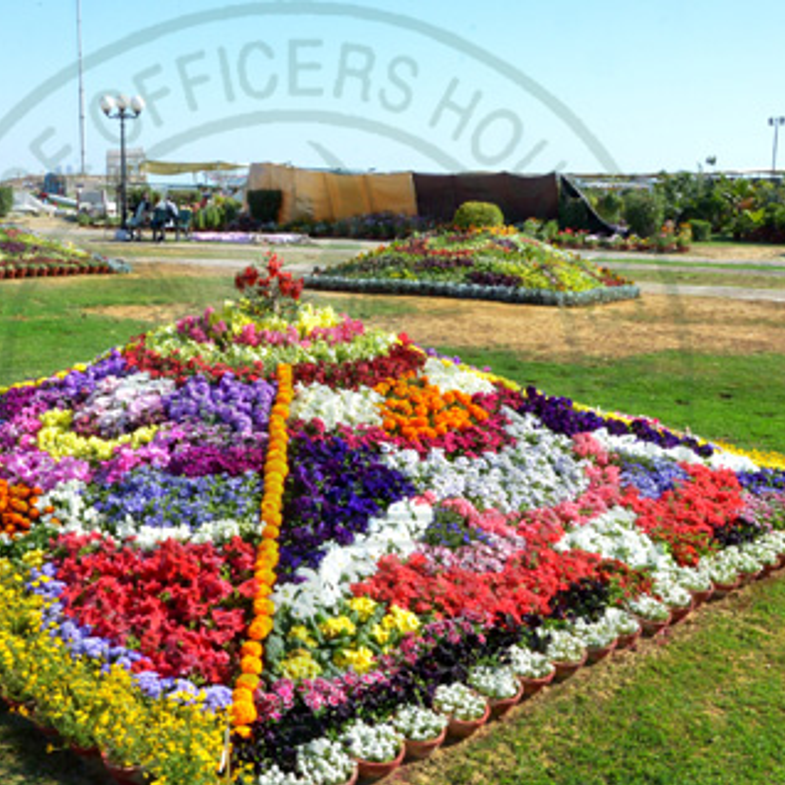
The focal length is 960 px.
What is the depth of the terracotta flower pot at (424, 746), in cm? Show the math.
Opposite edges: (405, 749), (445, 740)
True size ≈ 18.7 cm
Size in the image = √((445 − 405)² + (749 − 740)²) = 41 px
Depth = focal length × true size / size in the image = 960 × 18.7 / 41 = 437.9 cm
